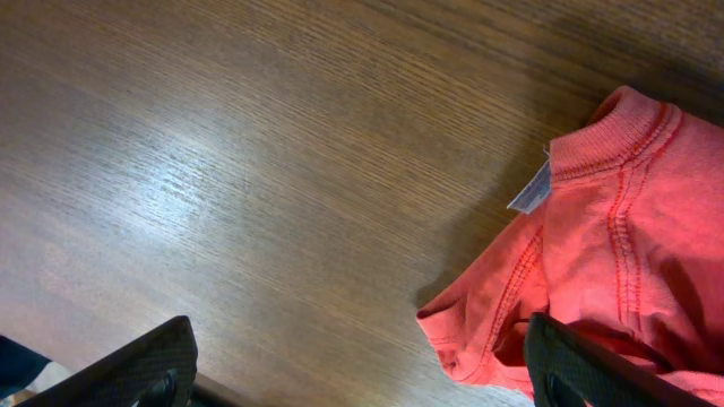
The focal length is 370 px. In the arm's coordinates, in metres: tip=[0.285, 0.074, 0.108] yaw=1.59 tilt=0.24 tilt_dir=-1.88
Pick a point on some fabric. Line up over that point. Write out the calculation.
Fabric: at (606, 260)
Spot straight below the gripper: (411, 189)
Offset right in the picture: about 0.087 m
Offset up in the picture: about -0.012 m
Picture right, in the arm's axes = (cos(yaw), sin(yaw)) = (cos(1.59), sin(1.59)) = (-0.019, 1.000)
Picture up, in the arm's axes = (-sin(yaw), cos(yaw)) = (-1.000, -0.019)
Move = offset right * picture right + offset up * picture up = 0.087 * (-0.019, 1.000) + (-0.012) * (-1.000, -0.019) = (0.010, 0.087) m
Target = tip + move = (0.285, 0.074) + (0.010, 0.087) = (0.295, 0.161) m
Distance to move = sqrt(0.010^2 + 0.087^2) = 0.088 m
Already lined up (within 0.02 m)? 0.088 >= 0.02, so no
